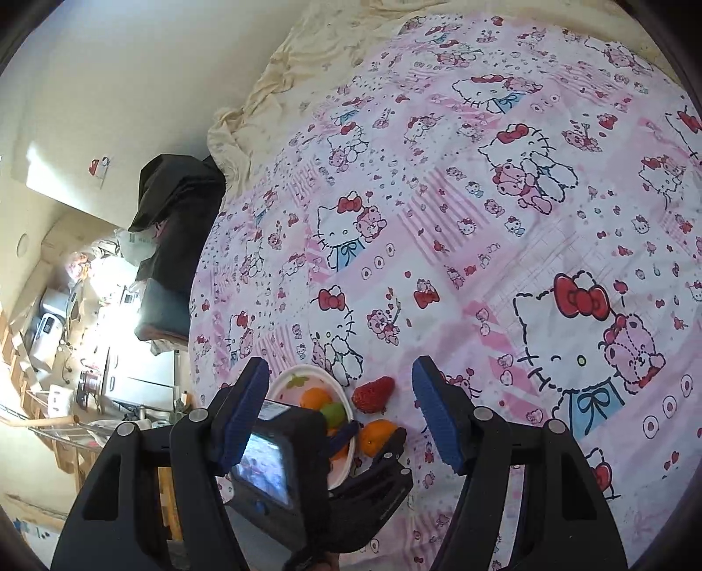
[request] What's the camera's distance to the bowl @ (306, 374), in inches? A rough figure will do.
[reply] 14 in
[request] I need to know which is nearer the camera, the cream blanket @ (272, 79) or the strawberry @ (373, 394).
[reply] The strawberry
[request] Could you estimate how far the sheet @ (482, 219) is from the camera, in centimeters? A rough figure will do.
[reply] 24 cm
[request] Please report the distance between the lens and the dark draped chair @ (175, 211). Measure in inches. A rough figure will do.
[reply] 40 in
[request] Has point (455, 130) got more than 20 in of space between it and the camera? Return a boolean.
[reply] False
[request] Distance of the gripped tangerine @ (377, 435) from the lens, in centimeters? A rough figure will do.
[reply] 24 cm
